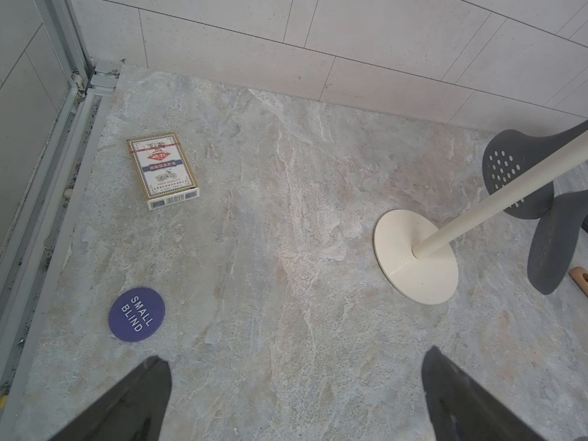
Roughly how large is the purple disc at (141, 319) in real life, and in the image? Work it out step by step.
Actual size ≈ 4.7 cm
Opposite edges: (119, 296), (154, 332)
Apparent size = sqrt((154 - 119)^2 + (332 - 296)^2) = 50 px
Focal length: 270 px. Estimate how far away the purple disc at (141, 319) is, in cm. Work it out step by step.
Distance from the camera = focal length * actual size / apparent size = 270 * 4.7 / 50 = 25.4 cm
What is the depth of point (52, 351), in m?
0.231
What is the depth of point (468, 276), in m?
0.407
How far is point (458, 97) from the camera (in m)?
0.587
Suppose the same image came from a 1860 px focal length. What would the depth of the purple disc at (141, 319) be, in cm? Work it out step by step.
Distance from the camera = focal length * actual size / apparent size = 1860 * 4.7 / 50 = 174.8 cm
